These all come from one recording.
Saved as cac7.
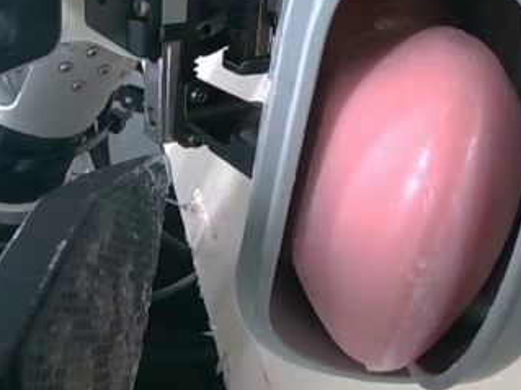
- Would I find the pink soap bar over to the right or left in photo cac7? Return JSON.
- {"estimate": "right"}
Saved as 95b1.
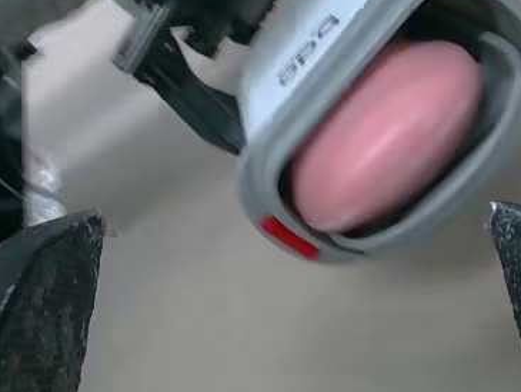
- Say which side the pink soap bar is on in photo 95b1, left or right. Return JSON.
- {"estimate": "right"}
